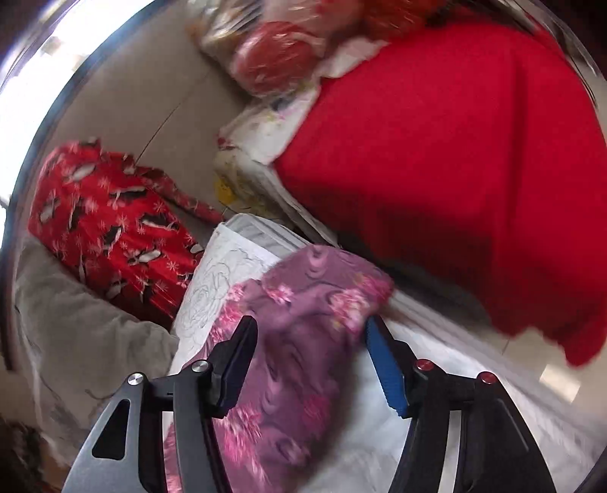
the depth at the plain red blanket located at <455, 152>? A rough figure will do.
12 centimetres
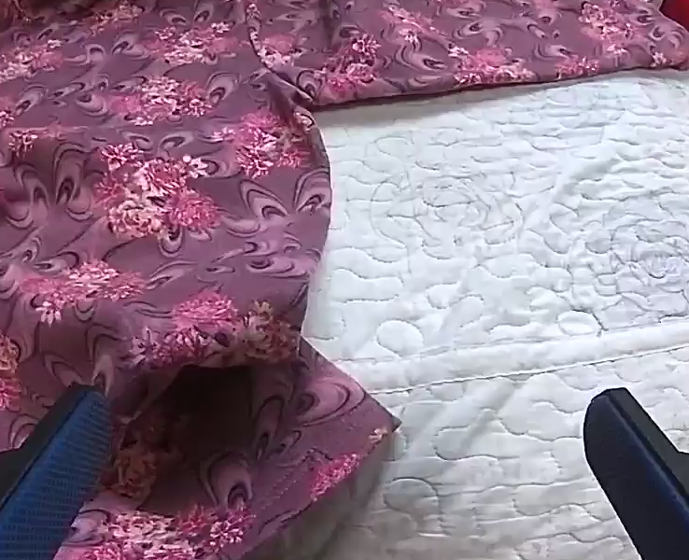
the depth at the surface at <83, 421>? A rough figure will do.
10 centimetres
